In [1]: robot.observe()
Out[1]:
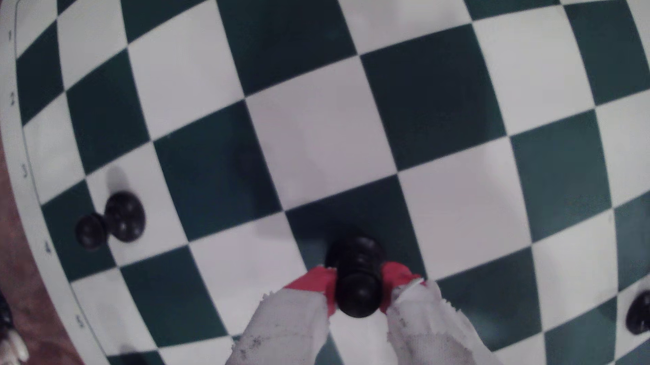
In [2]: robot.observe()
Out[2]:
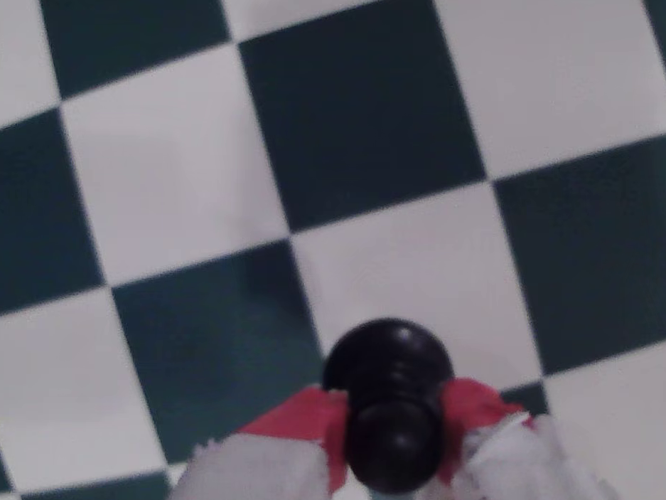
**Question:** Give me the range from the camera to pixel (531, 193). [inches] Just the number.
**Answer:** 6.0

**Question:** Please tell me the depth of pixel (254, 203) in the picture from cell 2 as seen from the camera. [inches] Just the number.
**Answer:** 6.3

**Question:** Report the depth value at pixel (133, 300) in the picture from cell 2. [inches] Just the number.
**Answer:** 6.5

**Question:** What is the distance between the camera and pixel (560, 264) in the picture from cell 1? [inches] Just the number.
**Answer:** 4.9

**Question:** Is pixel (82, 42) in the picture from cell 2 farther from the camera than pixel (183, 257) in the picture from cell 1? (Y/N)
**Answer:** Y

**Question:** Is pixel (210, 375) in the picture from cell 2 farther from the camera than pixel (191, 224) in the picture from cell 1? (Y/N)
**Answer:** Y

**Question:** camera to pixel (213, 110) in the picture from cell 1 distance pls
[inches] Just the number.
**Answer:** 5.1

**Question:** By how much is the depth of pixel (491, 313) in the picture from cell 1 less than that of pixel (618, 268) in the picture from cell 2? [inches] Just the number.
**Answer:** 0.8

